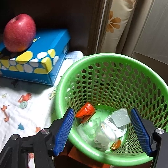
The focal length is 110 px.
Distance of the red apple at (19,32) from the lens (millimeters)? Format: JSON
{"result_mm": 188}
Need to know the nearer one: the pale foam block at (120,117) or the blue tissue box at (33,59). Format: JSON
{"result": "blue tissue box"}
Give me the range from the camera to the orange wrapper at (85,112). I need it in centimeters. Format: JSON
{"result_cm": 34.7}
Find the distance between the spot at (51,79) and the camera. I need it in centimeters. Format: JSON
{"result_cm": 25.7}
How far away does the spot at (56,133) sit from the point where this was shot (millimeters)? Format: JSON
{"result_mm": 79}
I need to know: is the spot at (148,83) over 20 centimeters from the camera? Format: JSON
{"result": true}
